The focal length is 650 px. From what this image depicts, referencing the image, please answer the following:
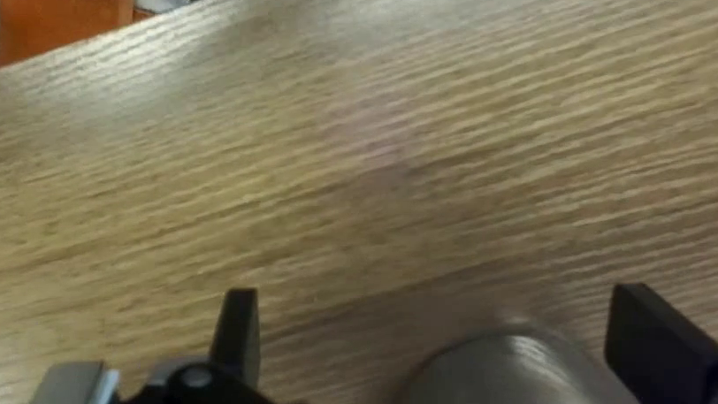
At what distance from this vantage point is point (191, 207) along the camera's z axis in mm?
210

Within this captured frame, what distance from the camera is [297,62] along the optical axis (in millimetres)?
204

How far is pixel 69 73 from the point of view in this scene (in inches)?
8.01

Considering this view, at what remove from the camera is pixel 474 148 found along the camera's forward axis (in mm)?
209

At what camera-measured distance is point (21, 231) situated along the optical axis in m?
0.209

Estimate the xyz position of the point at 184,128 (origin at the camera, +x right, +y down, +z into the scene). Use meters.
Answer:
(-0.056, -0.023, 0.206)

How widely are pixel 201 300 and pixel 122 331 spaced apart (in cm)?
2.9

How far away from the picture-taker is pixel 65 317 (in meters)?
0.213

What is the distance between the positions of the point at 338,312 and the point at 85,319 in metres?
0.086

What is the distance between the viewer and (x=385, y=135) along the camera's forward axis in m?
0.208

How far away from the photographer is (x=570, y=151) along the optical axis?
0.210m

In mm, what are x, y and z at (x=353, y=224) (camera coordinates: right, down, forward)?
(-2, 8, 211)

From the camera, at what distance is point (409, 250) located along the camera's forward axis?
213 millimetres

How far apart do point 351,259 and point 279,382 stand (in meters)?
0.049

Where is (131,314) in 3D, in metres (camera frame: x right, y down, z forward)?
(-0.077, 0.038, 0.213)

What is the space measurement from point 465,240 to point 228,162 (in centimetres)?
8.1

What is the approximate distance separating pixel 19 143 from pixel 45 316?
58 millimetres

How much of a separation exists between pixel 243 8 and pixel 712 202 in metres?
0.160
